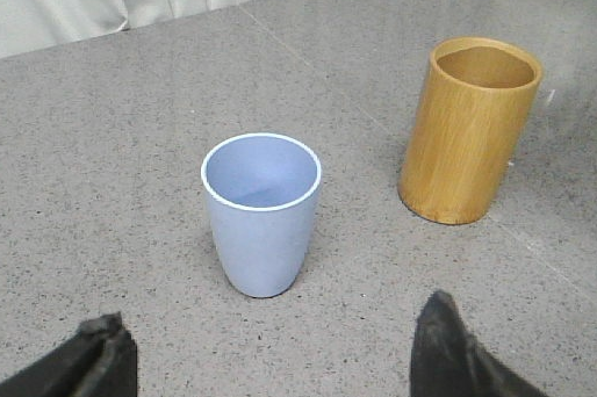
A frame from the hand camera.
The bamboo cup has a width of 3 in.
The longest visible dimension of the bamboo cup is 6 in.
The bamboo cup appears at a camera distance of 17 in.
